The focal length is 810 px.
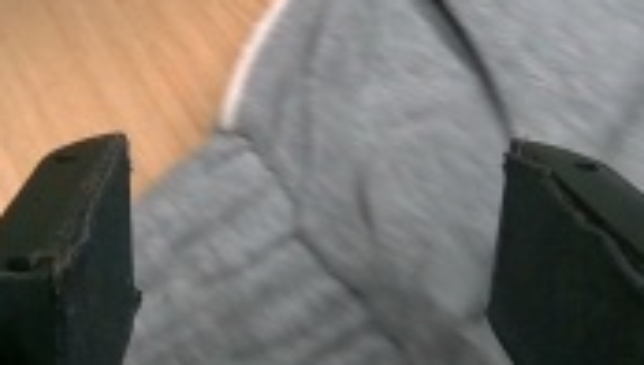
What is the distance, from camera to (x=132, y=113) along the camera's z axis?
0.157 metres

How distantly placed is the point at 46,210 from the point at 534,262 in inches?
2.18

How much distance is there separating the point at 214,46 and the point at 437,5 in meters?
0.049

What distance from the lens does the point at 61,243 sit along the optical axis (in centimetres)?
7.5

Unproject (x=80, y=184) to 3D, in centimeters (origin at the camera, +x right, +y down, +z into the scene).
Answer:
(-2.7, 0.0, 8.7)

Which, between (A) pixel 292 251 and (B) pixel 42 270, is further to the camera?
(A) pixel 292 251

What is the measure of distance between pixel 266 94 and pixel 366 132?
0.021 metres

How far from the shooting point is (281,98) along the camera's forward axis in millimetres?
160

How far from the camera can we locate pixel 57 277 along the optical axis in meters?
0.070

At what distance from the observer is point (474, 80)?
0.165 m

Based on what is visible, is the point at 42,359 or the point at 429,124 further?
the point at 429,124

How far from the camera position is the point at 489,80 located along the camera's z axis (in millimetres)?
165

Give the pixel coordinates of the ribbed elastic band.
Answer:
(299, 344)

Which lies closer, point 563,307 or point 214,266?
point 563,307

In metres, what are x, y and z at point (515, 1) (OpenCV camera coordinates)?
(0.041, -0.039, 0.177)

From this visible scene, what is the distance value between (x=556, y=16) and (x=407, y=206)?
0.191 feet

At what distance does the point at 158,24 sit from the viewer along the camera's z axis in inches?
6.68

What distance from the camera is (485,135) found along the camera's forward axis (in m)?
0.158
